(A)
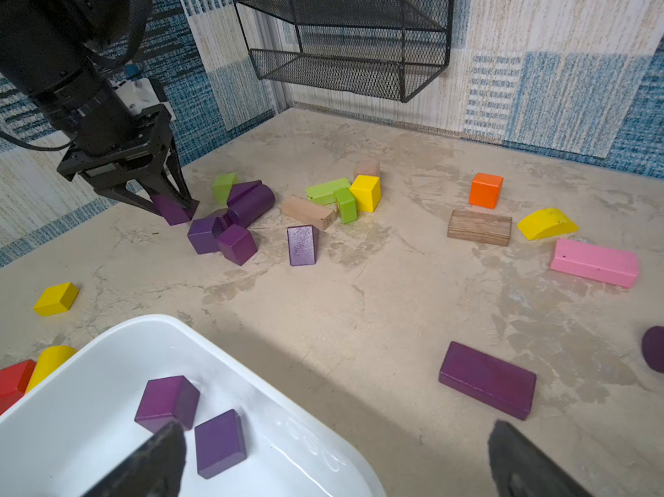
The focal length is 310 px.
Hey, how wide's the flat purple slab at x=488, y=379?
3.2 centimeters

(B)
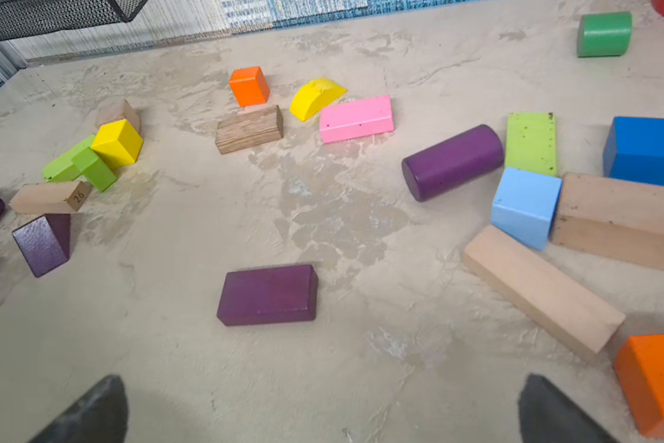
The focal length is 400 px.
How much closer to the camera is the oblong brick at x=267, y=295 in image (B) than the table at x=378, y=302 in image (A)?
5.1 centimeters

